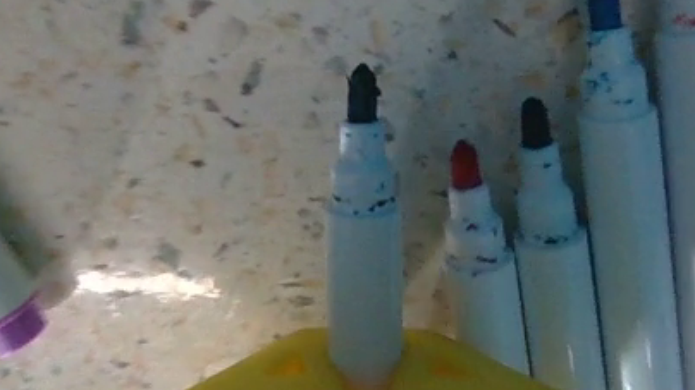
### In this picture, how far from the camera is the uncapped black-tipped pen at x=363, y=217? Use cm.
The camera is 7.6 centimeters from the uncapped black-tipped pen at x=363, y=217.

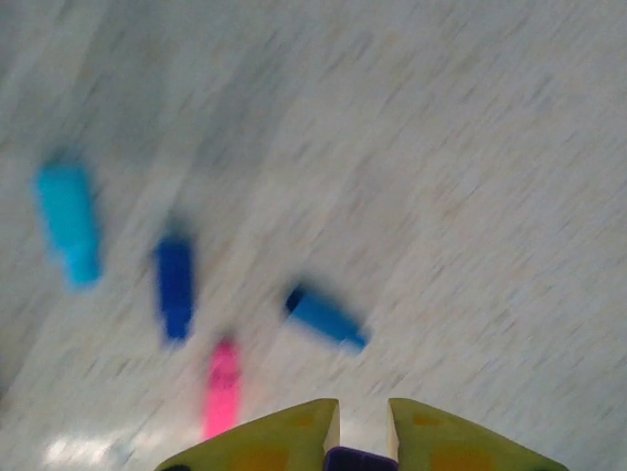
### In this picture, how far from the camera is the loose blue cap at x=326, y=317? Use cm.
The camera is 15.9 centimeters from the loose blue cap at x=326, y=317.

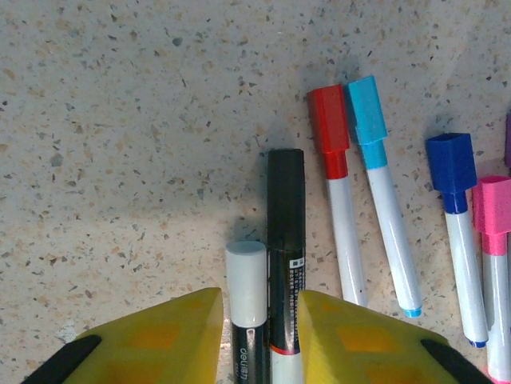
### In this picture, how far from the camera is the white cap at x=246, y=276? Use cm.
The camera is 11.9 centimeters from the white cap at x=246, y=276.

